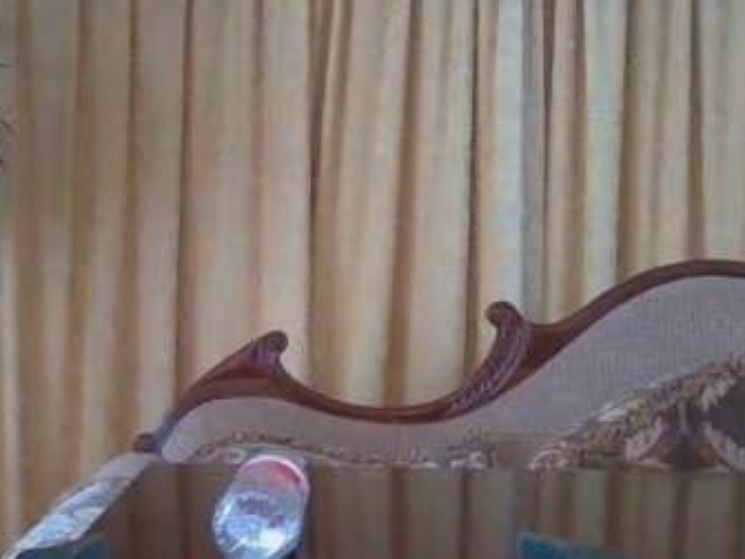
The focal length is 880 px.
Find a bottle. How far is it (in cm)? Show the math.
Location: (260, 509)
Edges: (216, 513), (302, 513)
Span in the image = 302 - 216 = 86 px
True span ~ 6.4 cm
Distance from the camera = focal length * true span / span in the image = 880 * 6.4 / 86 = 65.5 cm
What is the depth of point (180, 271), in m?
2.682
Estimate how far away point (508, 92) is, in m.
2.584
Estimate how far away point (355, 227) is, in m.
2.669
